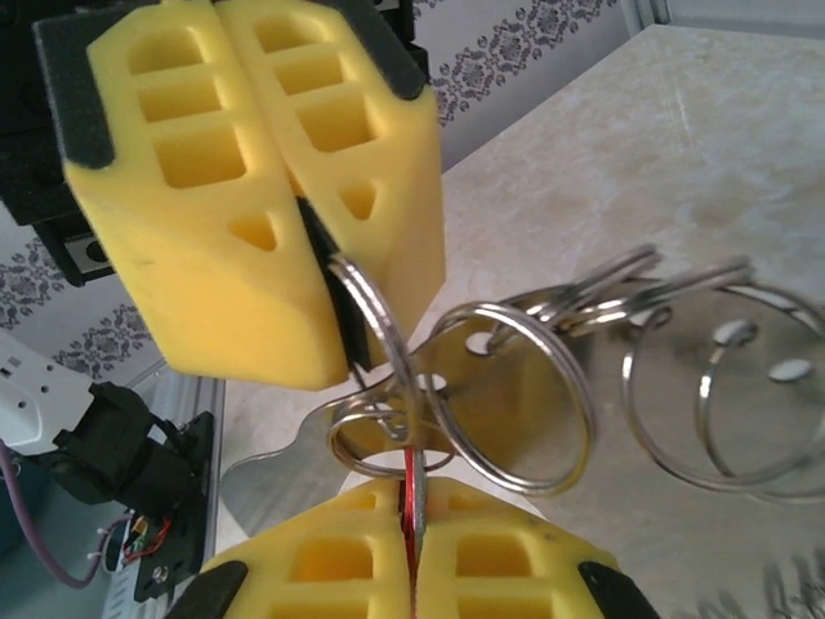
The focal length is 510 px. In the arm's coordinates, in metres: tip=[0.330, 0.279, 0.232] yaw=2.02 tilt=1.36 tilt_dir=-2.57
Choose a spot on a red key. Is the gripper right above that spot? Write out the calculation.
Red key: pixel (413, 497)
Where the gripper would land: (416, 506)
Offset right in the image ≈ 0.007 m
Offset up in the image ≈ -0.008 m
Image right, in the arm's axes = (cos(yaw), sin(yaw)) = (cos(2.02), sin(2.02)) = (-0.434, 0.901)
Image up, in the arm's axes = (-sin(yaw), cos(yaw)) = (-0.901, -0.434)
Move = offset right * image right + offset up * image up = 0.007 * (-0.434, 0.901) + (-0.008) * (-0.901, -0.434) = (0.004, 0.010) m
Target = tip + move = (0.330, 0.279) + (0.004, 0.010) = (0.334, 0.289) m
Length of the move = sqrt(0.004^2 + 0.010^2) = 0.011 m
Lined up (within 0.02 m)? 0.011 < 0.02, so yes
